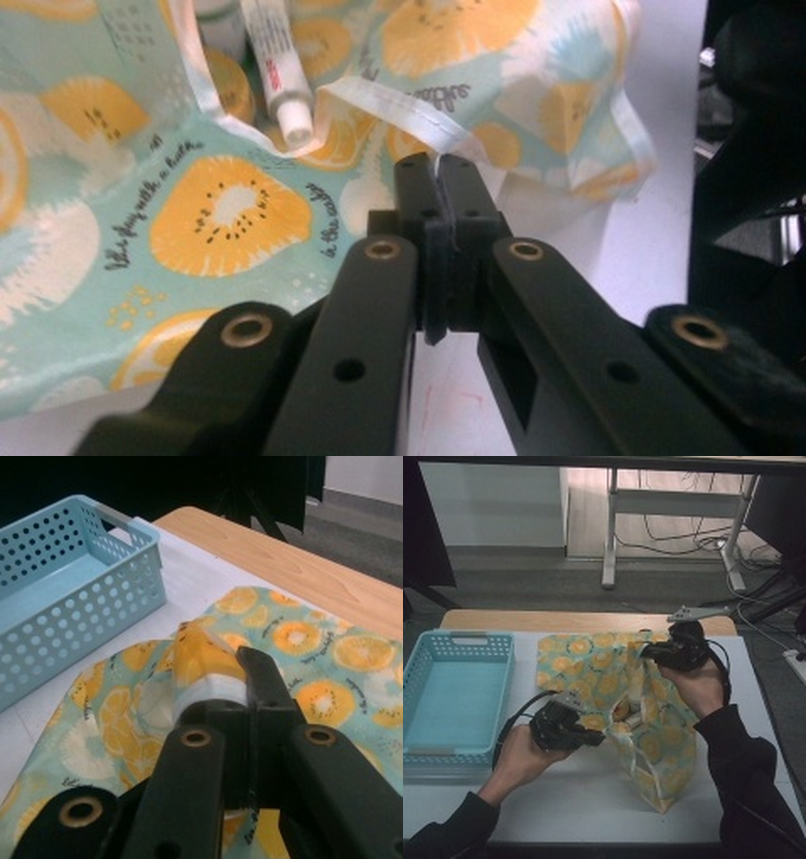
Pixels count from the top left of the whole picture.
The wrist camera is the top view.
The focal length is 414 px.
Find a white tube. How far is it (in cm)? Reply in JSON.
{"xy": [274, 65], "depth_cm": 18.5}
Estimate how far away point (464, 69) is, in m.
0.143
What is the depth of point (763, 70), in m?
0.281
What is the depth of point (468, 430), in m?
0.168
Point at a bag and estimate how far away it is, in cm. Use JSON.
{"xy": [229, 215], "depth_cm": 17.0}
